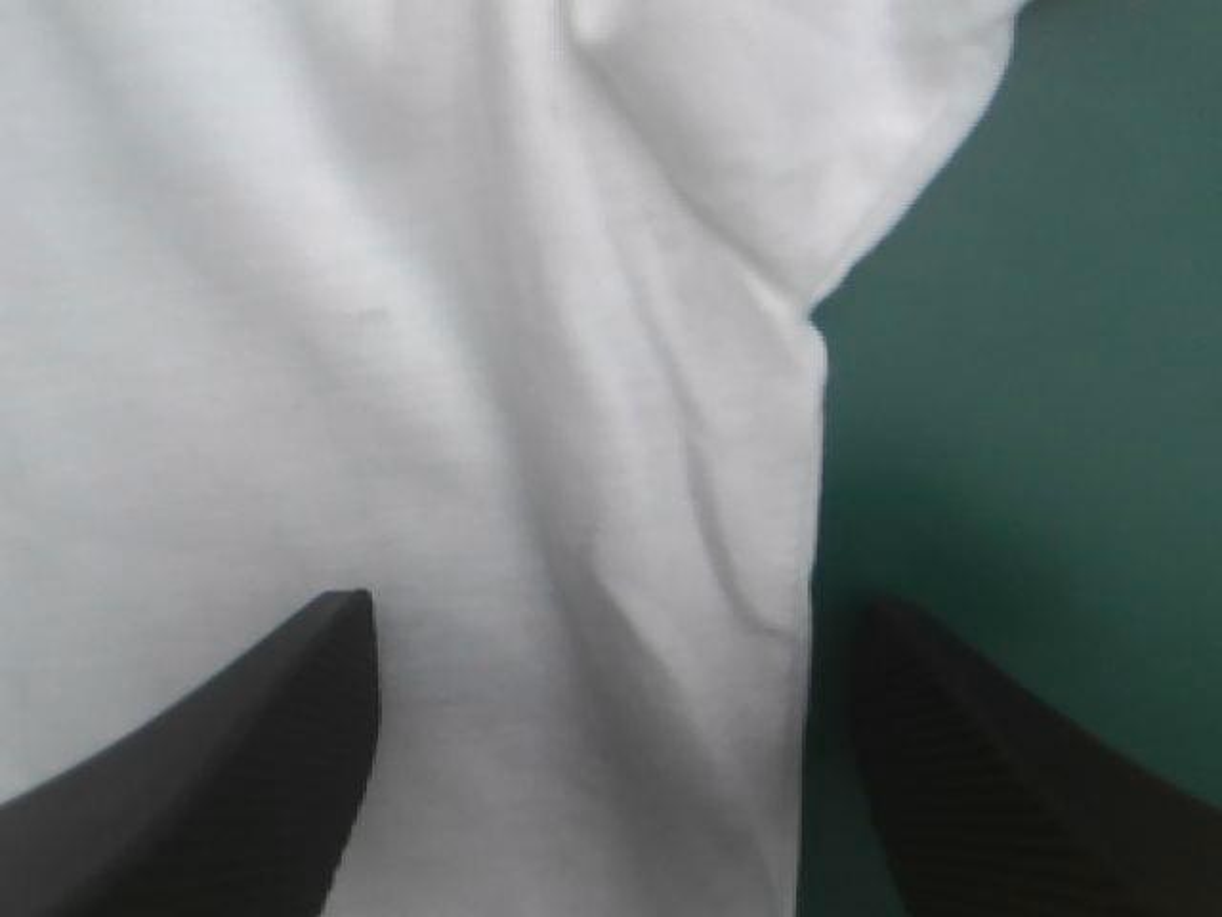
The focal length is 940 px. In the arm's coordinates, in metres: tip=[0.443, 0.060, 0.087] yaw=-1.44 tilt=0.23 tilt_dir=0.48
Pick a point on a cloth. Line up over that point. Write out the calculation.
Cloth: at (413, 300)
Going straight down, the gripper lands at: (622, 643)
Offset right in the image: about -0.028 m
Offset up in the image: about 0.045 m
Image right, in the arm's axes = (cos(yaw), sin(yaw)) = (cos(-1.44), sin(-1.44)) = (0.130, -0.991)
Image up, in the arm's axes = (-sin(yaw), cos(yaw)) = (0.991, 0.130)
Move = offset right * image right + offset up * image up = -0.028 * (0.130, -0.991) + 0.045 * (0.991, 0.130) = (0.041, 0.034) m
New position = tip + move = (0.443, 0.060) + (0.041, 0.034) = (0.484, 0.094) m
Distance to move = sqrt(0.041^2 + 0.034^2) = 0.053 m
Lined up before moving (within 0.02 m)? 0.053 >= 0.02, so no
